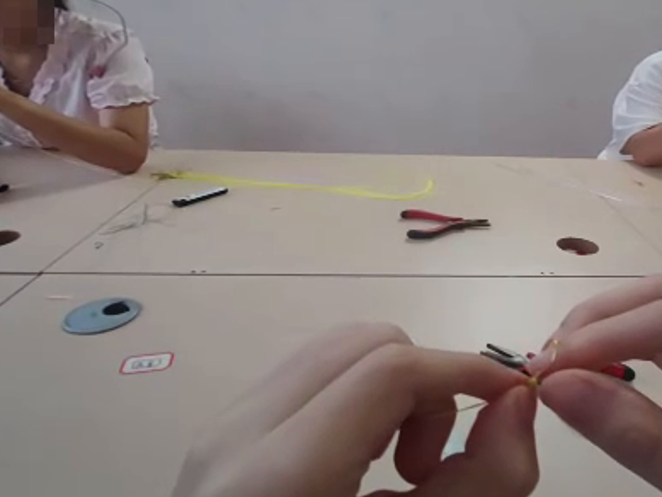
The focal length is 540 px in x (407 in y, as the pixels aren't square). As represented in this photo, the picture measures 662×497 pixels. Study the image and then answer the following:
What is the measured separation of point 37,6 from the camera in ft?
2.690

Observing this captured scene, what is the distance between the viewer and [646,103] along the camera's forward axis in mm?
960

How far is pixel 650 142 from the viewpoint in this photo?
35.89 inches

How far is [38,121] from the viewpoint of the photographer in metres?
0.843

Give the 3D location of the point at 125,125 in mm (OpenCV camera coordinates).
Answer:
(-339, -278, 944)

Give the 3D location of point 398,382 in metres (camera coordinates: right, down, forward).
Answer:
(0.015, 0.036, 0.123)

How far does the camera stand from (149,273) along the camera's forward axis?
2.210 feet

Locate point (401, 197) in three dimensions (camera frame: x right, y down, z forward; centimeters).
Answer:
(11.1, -10.6, 82.7)

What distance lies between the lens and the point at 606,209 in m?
0.765

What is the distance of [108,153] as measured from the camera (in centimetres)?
92.5

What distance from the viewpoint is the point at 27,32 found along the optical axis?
2.724ft

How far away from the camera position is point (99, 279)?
2.181 feet
